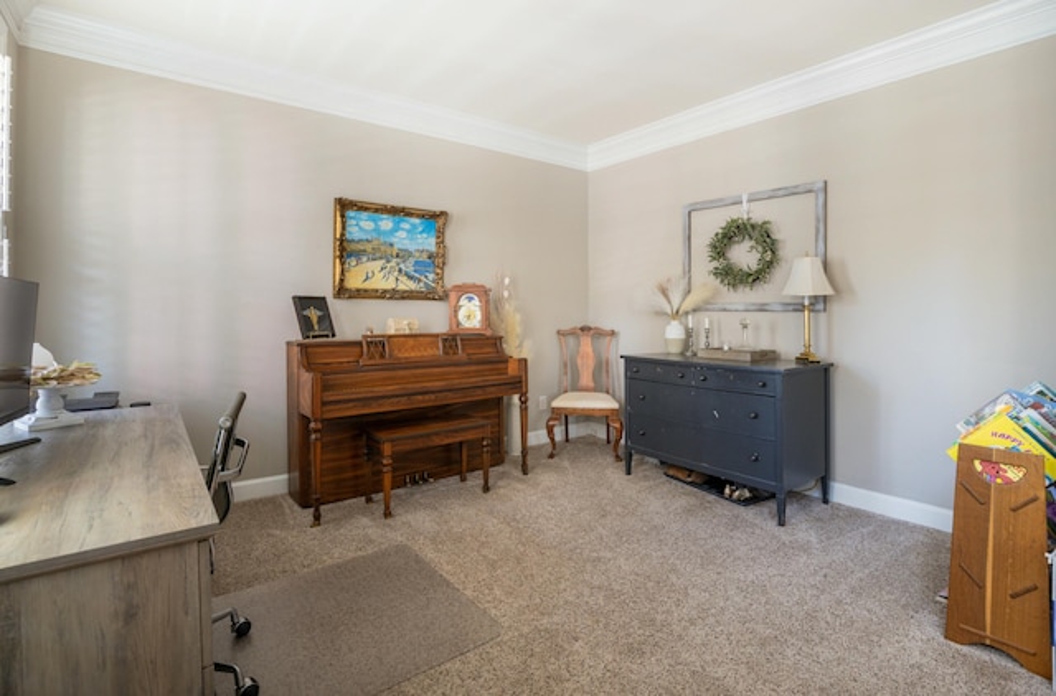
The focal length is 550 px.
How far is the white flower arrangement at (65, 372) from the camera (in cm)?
221.9
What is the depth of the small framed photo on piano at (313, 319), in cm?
348.4
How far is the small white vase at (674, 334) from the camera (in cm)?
406.6
